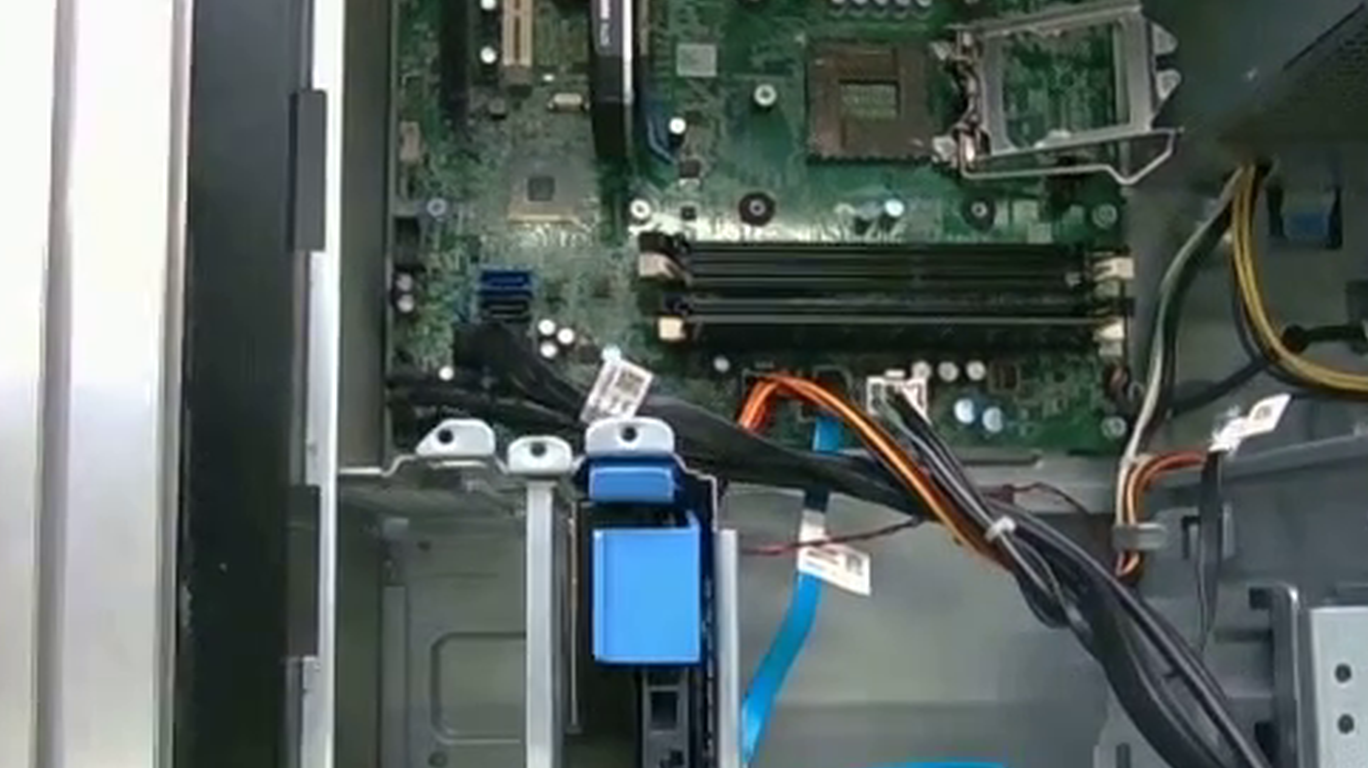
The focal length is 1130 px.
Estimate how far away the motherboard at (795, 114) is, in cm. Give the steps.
Actual size ≈ 24.3 cm
Endpoints: (397, 100), (1150, 128)
Size in pixels = √((1150 − 397)² + (128 − 100)²) = 754 px
Depth = focal length × actual size ÷ size in pixels = 1130 × 24.3 ÷ 754 = 36.4 cm
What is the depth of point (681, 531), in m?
0.222
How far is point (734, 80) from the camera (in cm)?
37.6
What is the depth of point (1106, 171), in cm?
37.6
